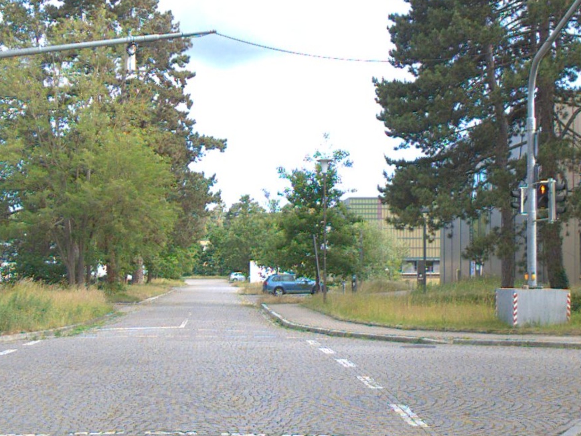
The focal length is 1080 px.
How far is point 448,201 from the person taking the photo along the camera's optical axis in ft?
128

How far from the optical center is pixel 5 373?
16.0 metres

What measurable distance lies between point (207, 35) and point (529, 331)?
1045 centimetres

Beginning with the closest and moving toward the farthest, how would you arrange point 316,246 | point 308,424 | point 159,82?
point 308,424 < point 316,246 < point 159,82

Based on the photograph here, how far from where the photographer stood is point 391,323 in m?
29.8

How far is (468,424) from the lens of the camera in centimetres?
1125

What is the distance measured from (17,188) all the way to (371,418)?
4719 cm

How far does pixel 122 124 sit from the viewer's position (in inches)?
2335

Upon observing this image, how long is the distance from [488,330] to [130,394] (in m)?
15.4

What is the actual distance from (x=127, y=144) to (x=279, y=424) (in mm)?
44240

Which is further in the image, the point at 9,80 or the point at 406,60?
the point at 9,80

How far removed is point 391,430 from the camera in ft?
34.8

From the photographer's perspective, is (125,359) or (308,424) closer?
(308,424)

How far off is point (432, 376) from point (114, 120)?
4699cm

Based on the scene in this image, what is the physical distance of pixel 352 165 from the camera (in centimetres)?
5331

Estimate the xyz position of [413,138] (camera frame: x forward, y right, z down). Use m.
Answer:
(43.06, 4.86, -2.98)

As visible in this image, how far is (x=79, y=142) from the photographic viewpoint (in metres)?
56.3

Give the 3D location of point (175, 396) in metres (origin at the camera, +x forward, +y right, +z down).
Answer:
(12.75, -1.37, 2.03)

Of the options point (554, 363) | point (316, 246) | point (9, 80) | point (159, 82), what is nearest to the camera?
point (554, 363)

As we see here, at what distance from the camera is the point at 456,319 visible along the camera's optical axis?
2843 centimetres

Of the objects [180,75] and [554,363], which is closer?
[554,363]

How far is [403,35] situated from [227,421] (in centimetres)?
3565

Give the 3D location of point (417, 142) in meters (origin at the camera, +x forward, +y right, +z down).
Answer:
(46.05, 5.32, -3.03)
